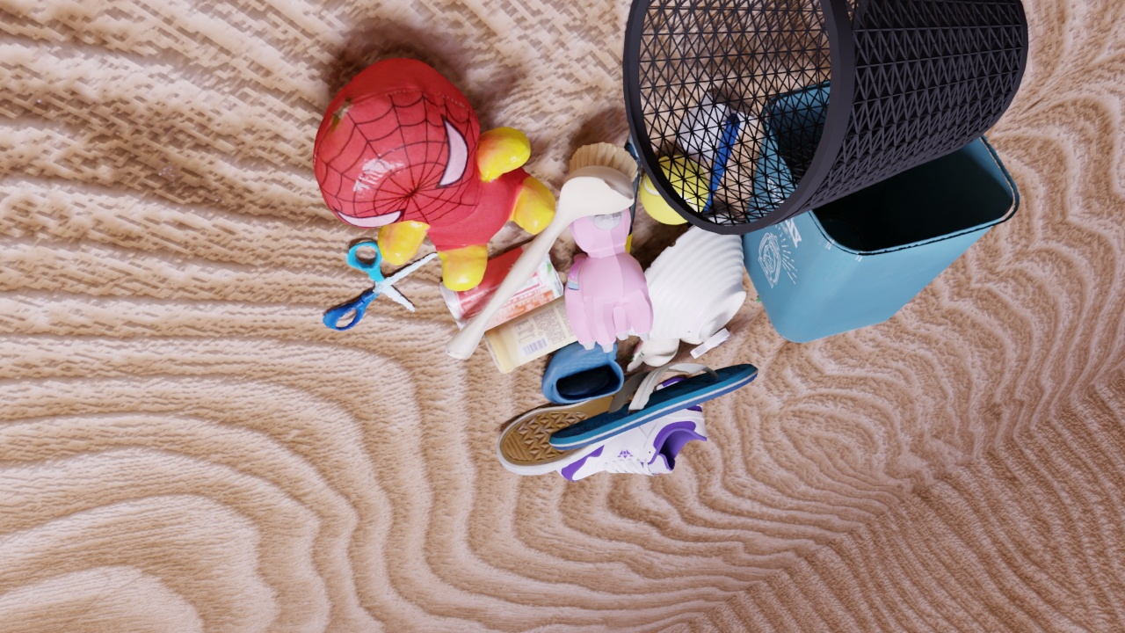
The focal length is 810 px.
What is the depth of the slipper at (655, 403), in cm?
102.7
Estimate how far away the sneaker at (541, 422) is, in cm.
110.9
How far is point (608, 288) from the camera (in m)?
0.763
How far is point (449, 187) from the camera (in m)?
0.568
